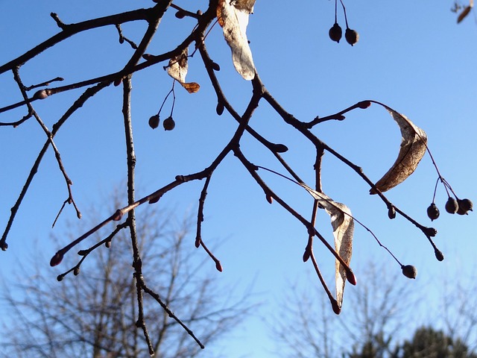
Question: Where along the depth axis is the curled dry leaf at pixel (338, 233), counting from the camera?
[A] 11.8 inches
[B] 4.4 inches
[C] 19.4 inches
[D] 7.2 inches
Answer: C

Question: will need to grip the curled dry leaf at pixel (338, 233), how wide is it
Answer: 0.4 inches

